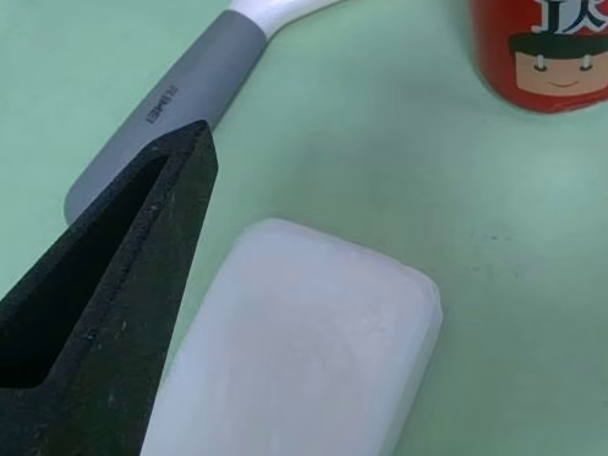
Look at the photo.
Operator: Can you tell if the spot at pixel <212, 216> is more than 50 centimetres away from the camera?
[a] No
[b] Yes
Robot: a
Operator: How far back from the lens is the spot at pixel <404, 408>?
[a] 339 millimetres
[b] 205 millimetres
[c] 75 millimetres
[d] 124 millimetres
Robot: b
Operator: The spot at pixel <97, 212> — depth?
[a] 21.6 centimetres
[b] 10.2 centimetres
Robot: b
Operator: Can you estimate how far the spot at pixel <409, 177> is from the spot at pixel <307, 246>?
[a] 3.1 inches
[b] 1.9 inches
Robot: b
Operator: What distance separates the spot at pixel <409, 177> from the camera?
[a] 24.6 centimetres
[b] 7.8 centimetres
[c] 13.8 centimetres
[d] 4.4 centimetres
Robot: a
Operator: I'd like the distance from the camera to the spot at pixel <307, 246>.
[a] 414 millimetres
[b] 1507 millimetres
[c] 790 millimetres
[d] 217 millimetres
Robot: d
